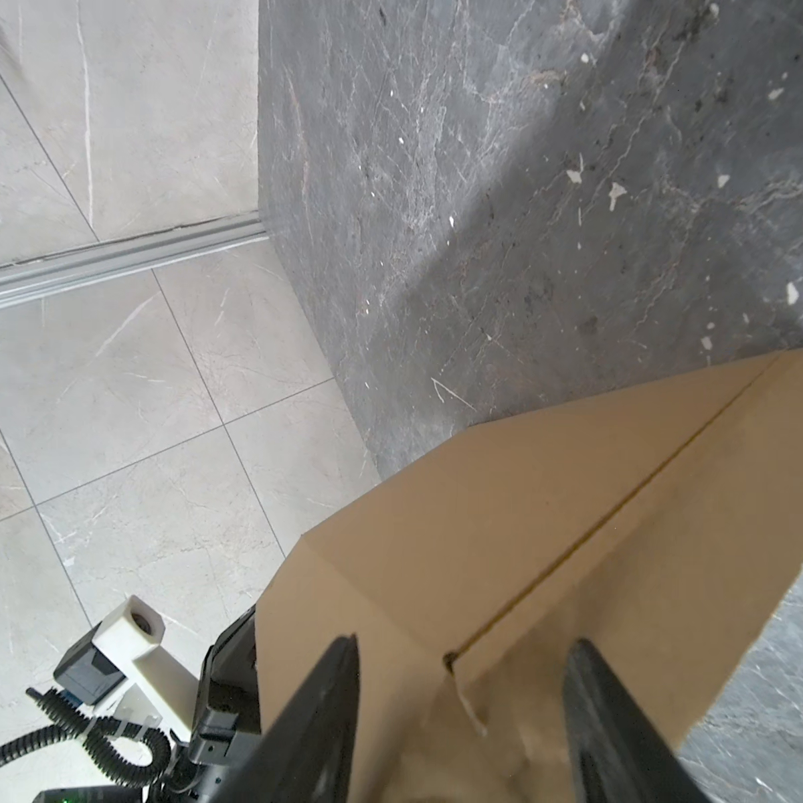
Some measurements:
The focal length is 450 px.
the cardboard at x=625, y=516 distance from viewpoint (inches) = 4.3
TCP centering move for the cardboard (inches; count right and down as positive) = [+1.6, -0.6]
